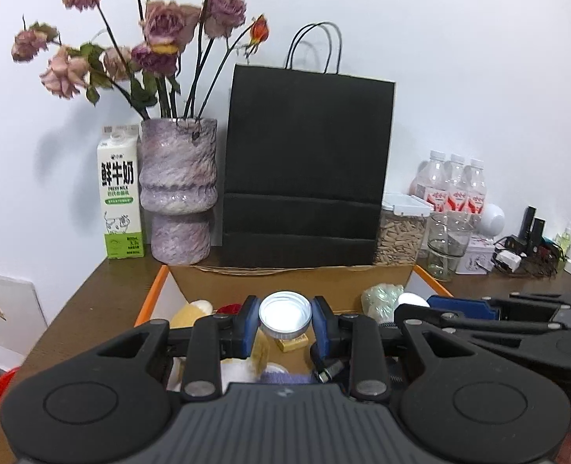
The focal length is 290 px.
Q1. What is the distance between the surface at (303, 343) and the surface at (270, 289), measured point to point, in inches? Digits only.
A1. 3.1

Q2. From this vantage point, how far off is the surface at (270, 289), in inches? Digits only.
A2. 14.1

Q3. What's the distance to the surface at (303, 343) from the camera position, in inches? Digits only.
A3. 12.4

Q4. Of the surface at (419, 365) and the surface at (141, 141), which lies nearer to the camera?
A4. surface at (419, 365)

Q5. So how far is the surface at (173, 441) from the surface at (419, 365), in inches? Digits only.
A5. 2.5

